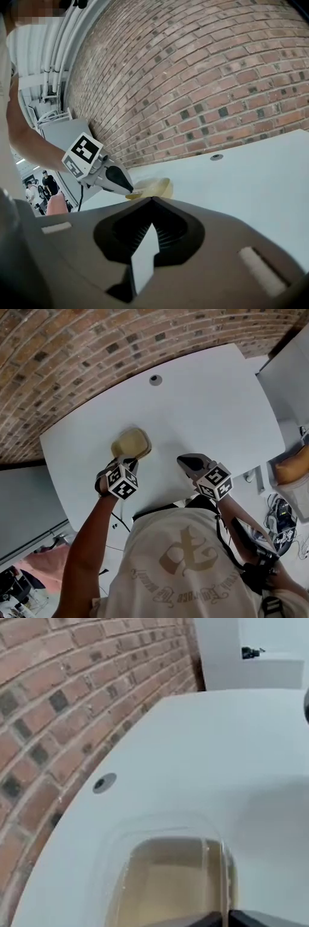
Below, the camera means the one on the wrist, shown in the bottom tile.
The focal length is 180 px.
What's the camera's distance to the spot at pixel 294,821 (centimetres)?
17.5 cm
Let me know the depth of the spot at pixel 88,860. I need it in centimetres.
27.1 cm
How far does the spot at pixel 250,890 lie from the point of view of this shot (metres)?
0.141 m
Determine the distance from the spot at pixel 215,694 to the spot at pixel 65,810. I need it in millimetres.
551 mm
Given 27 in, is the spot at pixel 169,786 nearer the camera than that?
yes
